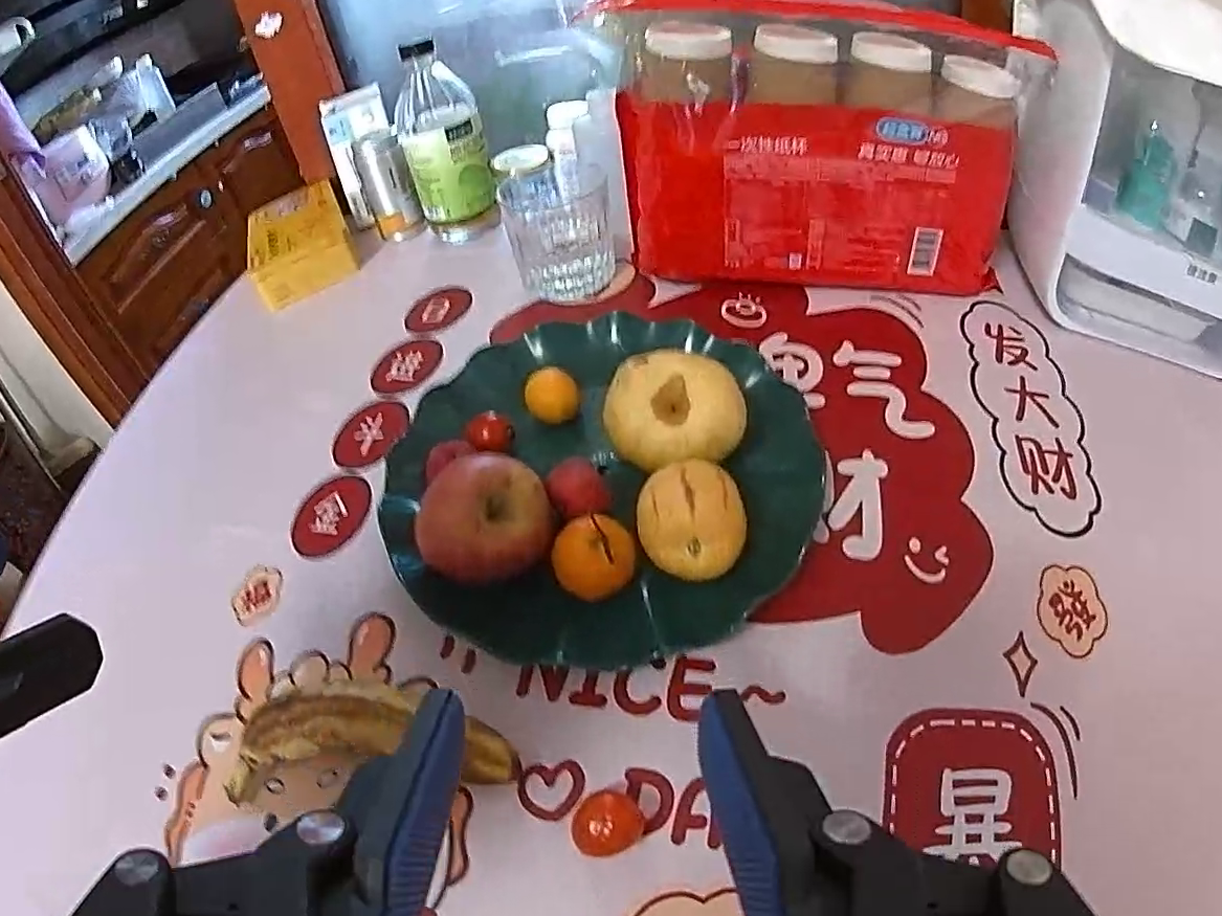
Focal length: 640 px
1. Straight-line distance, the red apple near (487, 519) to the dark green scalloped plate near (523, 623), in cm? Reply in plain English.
The dark green scalloped plate near (523, 623) lies at a distance from the red apple near (487, 519) of about 5.3 cm.
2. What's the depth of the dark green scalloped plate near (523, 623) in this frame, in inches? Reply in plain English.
The dark green scalloped plate near (523, 623) has a depth from the camera of 12.0 in.
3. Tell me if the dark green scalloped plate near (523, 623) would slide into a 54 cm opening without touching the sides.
Yes.
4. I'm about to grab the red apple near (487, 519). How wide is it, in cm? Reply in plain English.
To grasp the red apple near (487, 519), the gripper must open about 6.6 cm.
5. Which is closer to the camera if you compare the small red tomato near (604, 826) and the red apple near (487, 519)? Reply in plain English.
Between the small red tomato near (604, 826) and the red apple near (487, 519), the one closer to the camera is the small red tomato.
